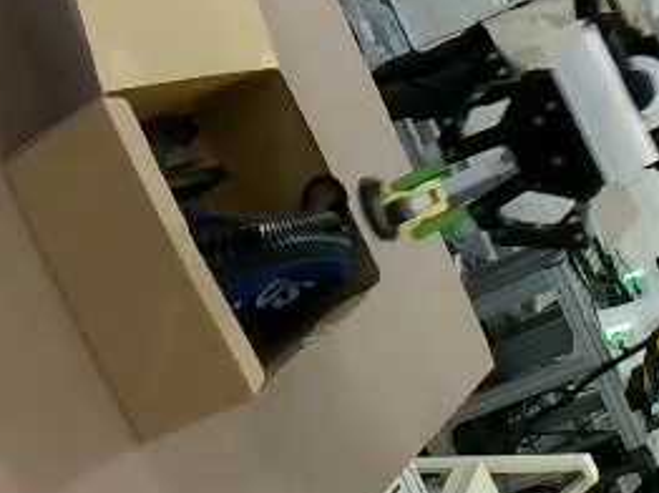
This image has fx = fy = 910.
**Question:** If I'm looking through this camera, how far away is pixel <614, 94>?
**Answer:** It's roughly 0.416 meters from the lens.

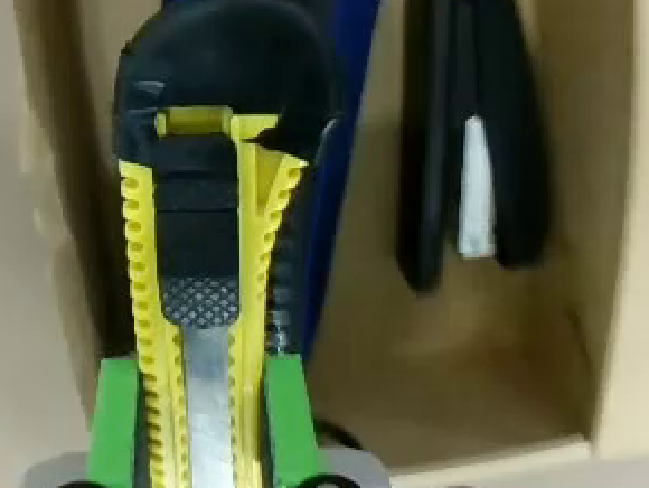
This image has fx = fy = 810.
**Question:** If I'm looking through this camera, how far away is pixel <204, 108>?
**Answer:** It's roughly 0.120 meters from the lens.

